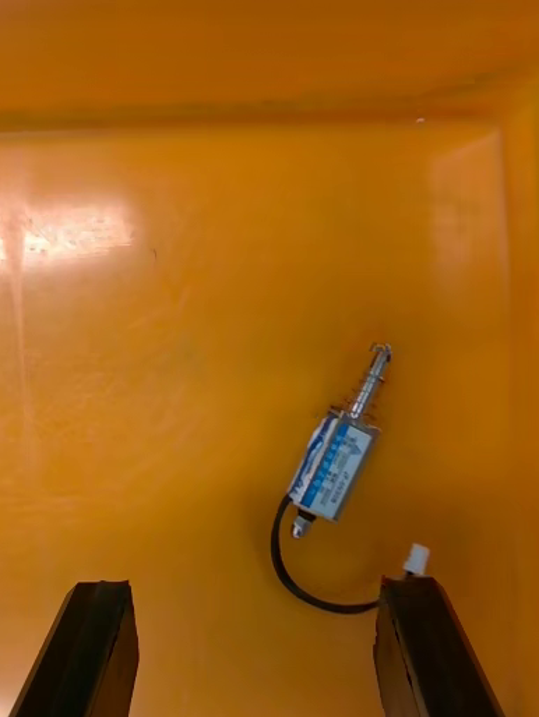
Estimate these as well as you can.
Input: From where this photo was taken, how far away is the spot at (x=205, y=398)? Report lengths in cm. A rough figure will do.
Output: 16 centimeters
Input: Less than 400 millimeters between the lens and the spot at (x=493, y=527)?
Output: yes
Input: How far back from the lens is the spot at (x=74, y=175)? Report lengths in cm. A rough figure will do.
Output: 15 centimeters
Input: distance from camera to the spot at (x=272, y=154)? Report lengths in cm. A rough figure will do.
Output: 16 centimeters
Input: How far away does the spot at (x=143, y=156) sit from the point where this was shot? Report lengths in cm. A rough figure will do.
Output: 16 centimeters
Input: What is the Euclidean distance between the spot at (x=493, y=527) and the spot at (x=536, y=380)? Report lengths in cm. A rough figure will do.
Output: 5 centimeters
